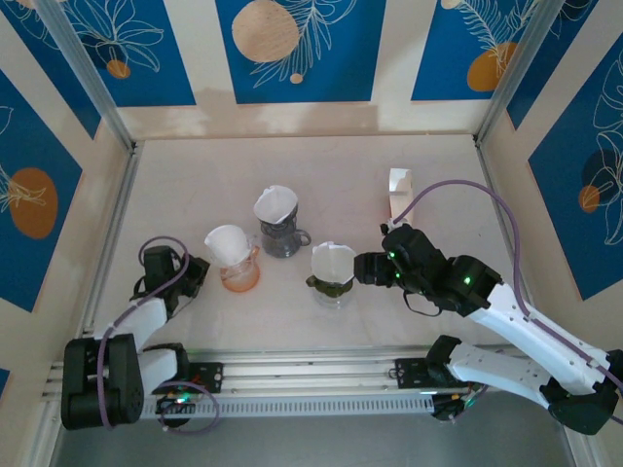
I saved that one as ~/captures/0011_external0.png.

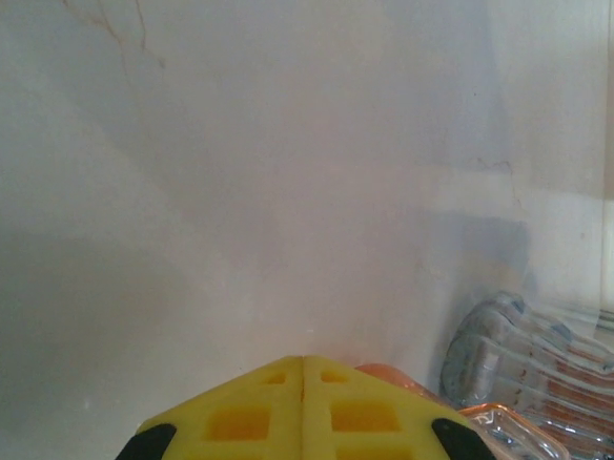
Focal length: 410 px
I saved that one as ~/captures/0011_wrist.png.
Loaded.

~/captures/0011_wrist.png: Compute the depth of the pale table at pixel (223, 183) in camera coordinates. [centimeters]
Around 10.5 centimetres.
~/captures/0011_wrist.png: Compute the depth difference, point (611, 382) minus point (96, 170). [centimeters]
Point (611, 382) is 12.2 centimetres farther back.
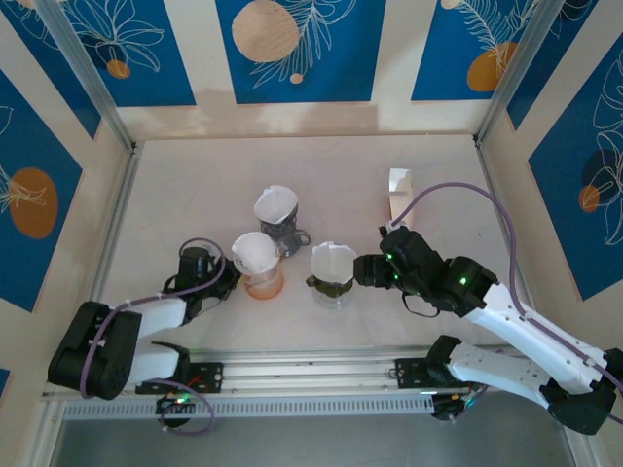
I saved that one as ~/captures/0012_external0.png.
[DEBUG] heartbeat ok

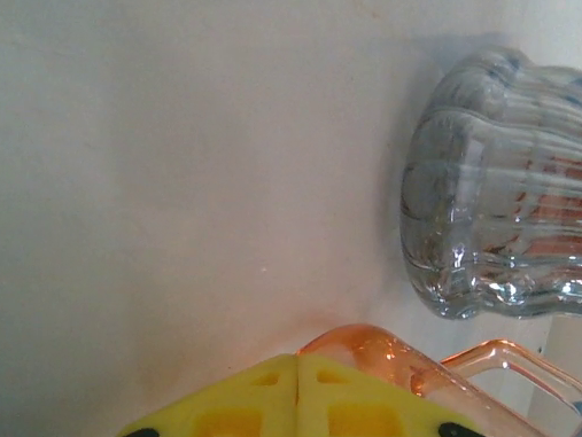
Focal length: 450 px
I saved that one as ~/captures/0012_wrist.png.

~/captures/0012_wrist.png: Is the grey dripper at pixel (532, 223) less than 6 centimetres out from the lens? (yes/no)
No.
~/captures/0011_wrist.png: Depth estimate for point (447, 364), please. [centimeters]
Point (447, 364) sits about 23.9 centimetres away.
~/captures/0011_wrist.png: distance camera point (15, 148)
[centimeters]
Looks like 7.1 centimetres.
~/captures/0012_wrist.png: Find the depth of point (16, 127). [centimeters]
6.2 centimetres.
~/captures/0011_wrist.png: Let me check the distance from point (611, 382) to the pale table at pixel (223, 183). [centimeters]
My estimate is 21.4 centimetres.
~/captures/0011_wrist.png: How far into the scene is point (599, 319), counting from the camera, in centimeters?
It's about 85.7 centimetres away.
